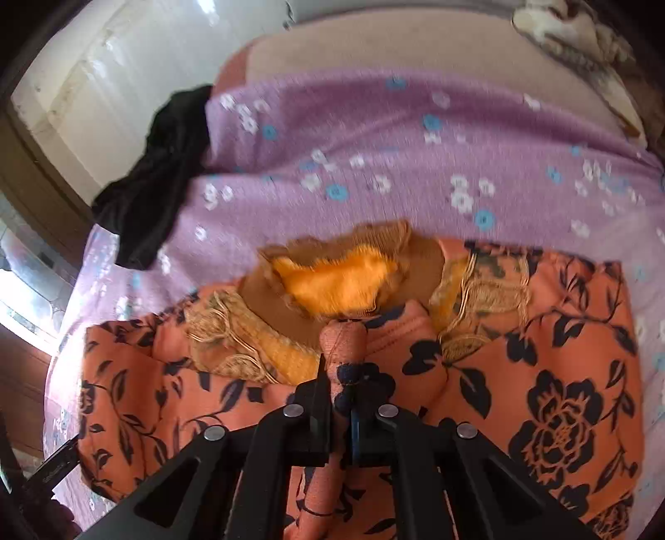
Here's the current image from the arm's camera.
(1) Distance of the spot at (x=198, y=332) from the lens?
Solution: Around 15.5 centimetres
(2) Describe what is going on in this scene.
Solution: A dark two-jawed gripper is pinching an orange garment with a black floral pattern and ornate trim around the neck. The garment lies on a purple, flower-printed cloth. A piece of black fabric lies off to the upper left, and a pale tiled surface is visible behind it.
(3) From this vantage point, how far off is the spot at (x=296, y=416)?
Solution: Around 7.5 centimetres
(4) From where the camera stands, is the black garment at (x=158, y=179) or the purple sheet at (x=374, y=137) closer?
Solution: The purple sheet
(5) Taking depth into account, what's the distance between the purple sheet at (x=374, y=137) and the black garment at (x=158, y=179)?
Solution: Around 31.6 centimetres
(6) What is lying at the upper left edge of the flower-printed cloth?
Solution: It is a crumpled piece of black fabric.
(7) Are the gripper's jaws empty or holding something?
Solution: Holding a pinch of fabric
